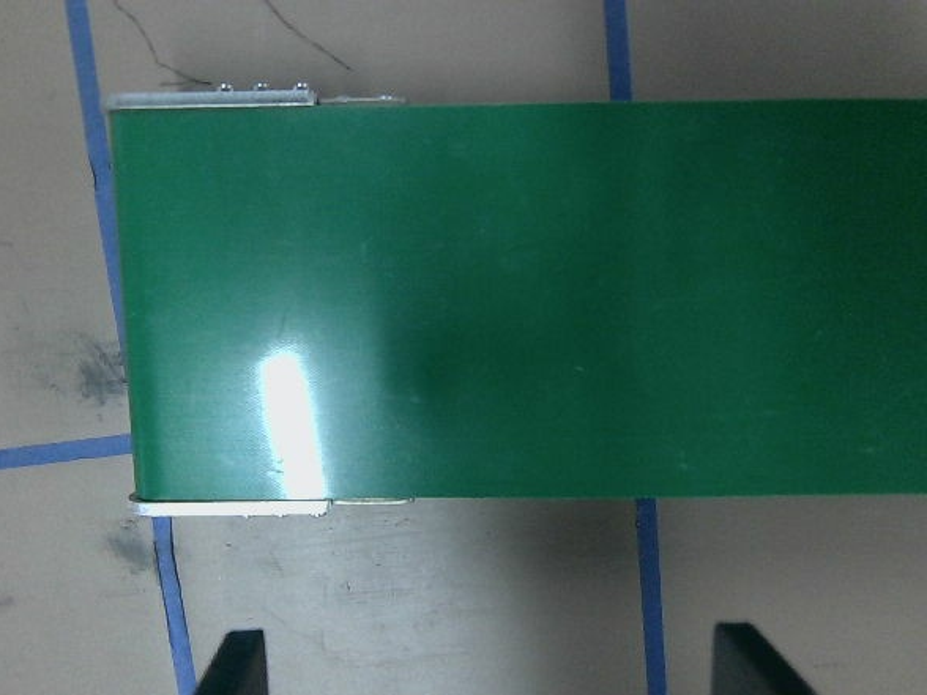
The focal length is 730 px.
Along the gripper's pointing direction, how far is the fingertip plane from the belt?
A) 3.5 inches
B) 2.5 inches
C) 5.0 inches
C)
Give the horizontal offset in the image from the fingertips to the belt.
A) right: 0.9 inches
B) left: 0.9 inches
A)
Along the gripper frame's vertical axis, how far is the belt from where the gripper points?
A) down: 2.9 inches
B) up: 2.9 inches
B)
